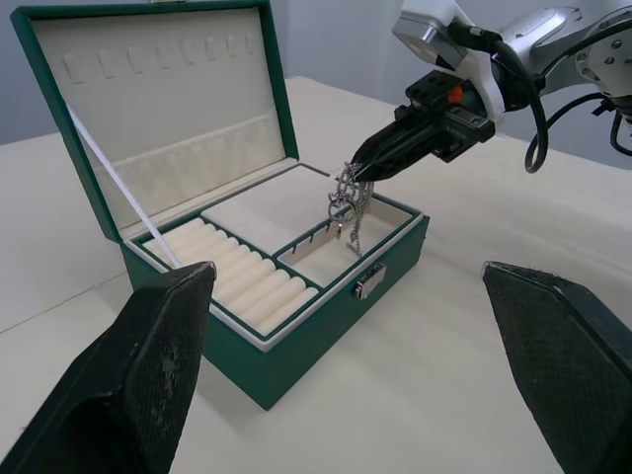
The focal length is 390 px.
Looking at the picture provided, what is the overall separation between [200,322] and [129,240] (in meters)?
0.254

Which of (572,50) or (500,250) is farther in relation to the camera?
(500,250)

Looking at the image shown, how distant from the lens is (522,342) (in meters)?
0.083

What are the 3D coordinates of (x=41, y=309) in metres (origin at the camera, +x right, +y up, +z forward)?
(-0.229, -0.061, 0.320)

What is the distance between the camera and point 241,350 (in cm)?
24.8

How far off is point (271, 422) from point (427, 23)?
0.276 metres

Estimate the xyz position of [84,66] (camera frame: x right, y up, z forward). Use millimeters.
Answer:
(-169, 124, 279)

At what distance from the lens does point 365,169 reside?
0.284m

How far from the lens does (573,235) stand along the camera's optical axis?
459 mm

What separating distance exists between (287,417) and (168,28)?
0.320m

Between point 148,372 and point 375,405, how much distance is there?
9.86 inches

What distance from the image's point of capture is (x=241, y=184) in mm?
409

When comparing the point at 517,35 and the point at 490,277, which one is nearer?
the point at 490,277

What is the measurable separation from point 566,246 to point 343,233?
0.272m

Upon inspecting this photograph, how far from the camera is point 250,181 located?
405 millimetres

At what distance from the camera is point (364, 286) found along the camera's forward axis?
29.5 centimetres

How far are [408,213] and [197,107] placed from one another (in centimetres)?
22.1

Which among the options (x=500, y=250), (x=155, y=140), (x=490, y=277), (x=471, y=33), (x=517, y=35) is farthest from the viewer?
(x=500, y=250)

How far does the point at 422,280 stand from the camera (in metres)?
0.389

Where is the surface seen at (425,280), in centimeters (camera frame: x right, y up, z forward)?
(10.9, -4.4, 38.9)

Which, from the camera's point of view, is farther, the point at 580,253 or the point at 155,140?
the point at 580,253

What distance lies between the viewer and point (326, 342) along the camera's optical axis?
0.295m

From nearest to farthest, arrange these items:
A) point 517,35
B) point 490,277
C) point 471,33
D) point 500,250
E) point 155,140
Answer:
point 490,277, point 471,33, point 517,35, point 155,140, point 500,250
